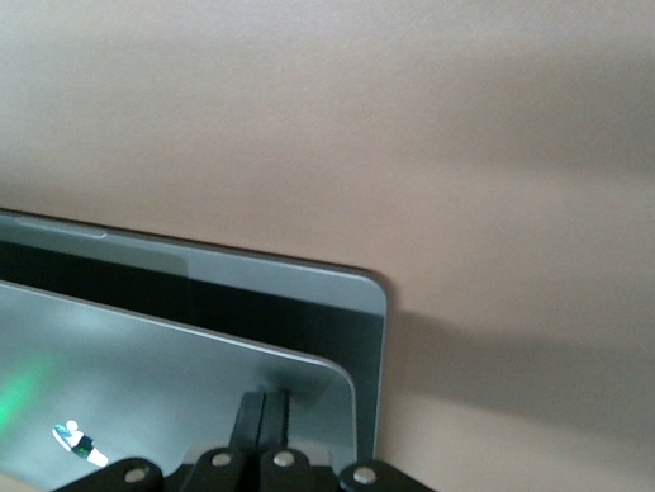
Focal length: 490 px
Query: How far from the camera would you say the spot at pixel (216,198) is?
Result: About 19.3 centimeters
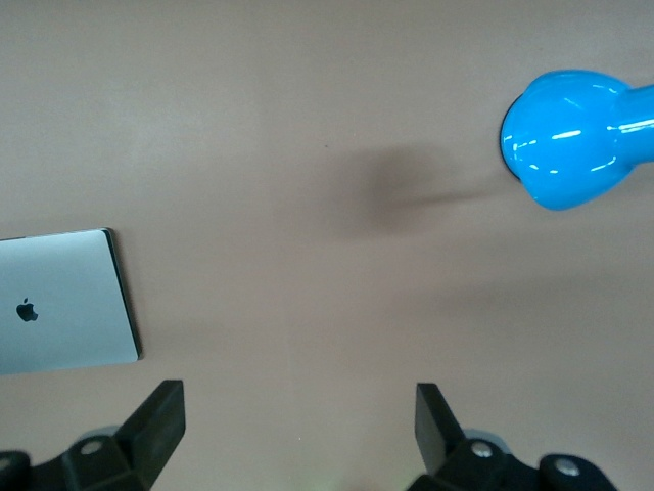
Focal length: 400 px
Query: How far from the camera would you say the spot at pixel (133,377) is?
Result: About 62.6 centimeters
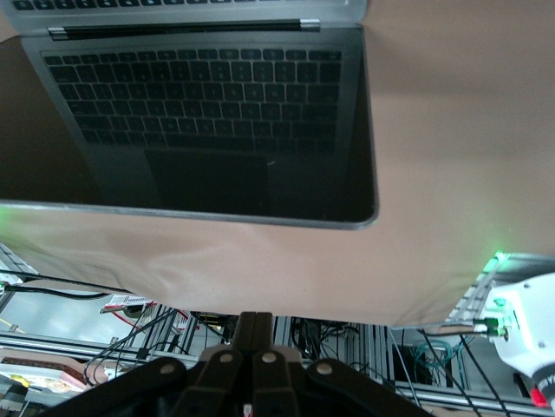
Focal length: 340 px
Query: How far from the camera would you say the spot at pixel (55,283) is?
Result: About 69.5 centimeters
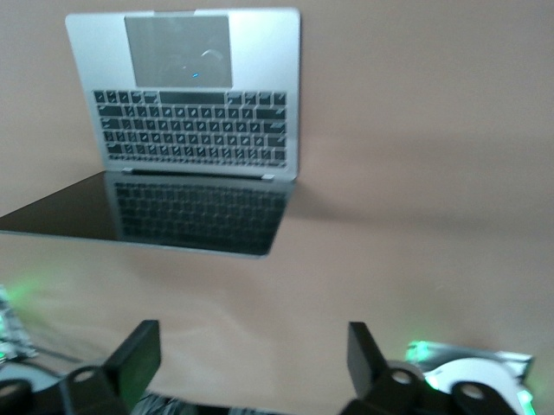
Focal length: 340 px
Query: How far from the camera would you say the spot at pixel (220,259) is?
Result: About 56.5 centimeters
